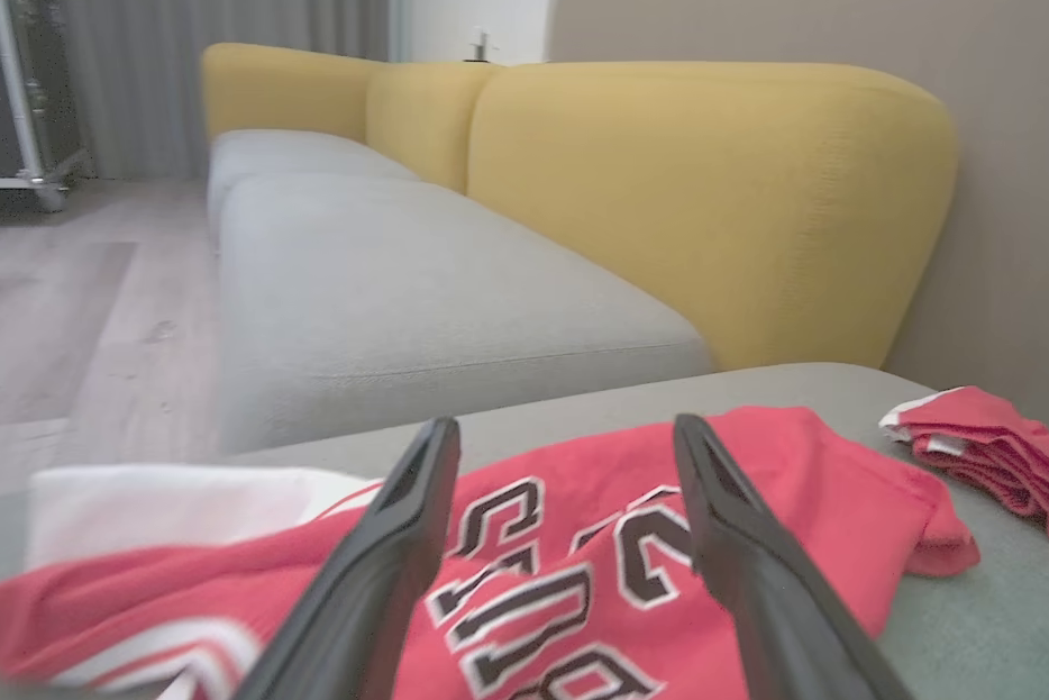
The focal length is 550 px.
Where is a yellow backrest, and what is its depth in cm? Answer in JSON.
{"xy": [745, 181], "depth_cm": 71.3}
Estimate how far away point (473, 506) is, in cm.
22.9
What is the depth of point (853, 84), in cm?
63.3
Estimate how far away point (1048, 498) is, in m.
0.320
